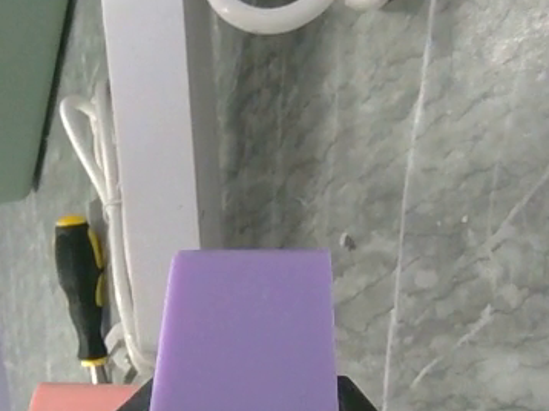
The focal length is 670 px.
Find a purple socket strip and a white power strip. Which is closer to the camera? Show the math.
Purple socket strip: at (244, 381), depth ≈ 11.3 cm
White power strip: at (154, 2), depth ≈ 23.7 cm
Depths: 11.3 < 23.7
Answer: purple socket strip
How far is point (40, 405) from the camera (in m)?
0.172
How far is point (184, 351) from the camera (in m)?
0.117
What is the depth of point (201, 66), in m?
0.254
